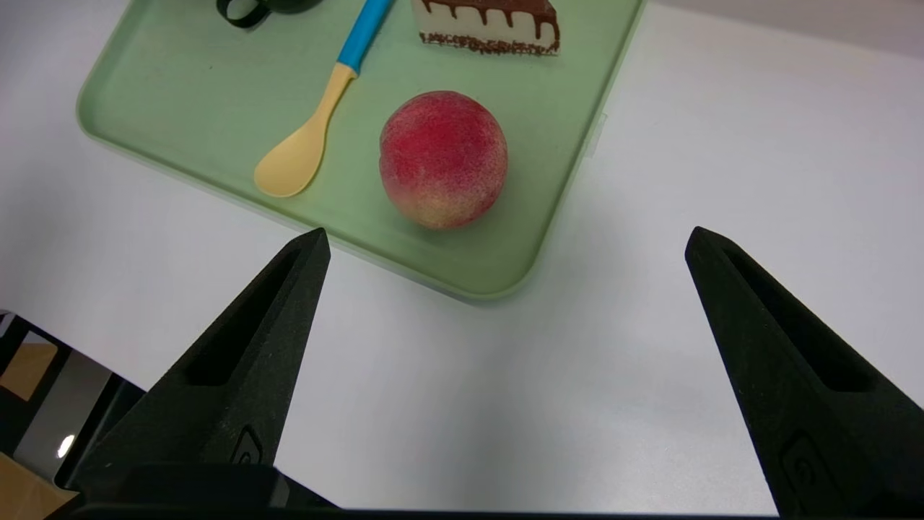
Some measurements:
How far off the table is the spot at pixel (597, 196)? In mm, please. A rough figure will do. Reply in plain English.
The spot at pixel (597, 196) is 0 mm above the table.
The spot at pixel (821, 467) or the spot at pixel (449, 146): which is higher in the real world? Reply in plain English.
The one that's higher is the spot at pixel (821, 467).
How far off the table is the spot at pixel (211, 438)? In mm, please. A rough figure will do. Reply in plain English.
The spot at pixel (211, 438) is 220 mm above the table.
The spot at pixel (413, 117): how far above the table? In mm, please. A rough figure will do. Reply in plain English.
The spot at pixel (413, 117) is 74 mm above the table.
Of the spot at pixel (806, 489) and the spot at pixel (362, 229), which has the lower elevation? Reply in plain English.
The one that's lower is the spot at pixel (362, 229).
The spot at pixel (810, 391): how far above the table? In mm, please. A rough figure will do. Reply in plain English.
The spot at pixel (810, 391) is 199 mm above the table.
